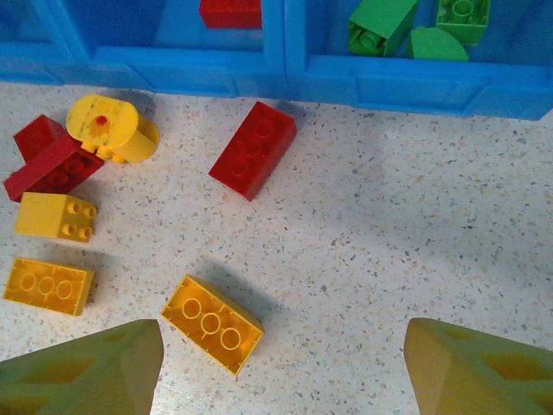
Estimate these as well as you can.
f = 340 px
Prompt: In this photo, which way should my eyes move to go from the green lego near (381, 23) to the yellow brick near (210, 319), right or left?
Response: Left.

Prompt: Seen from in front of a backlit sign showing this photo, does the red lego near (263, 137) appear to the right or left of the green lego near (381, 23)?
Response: Left.

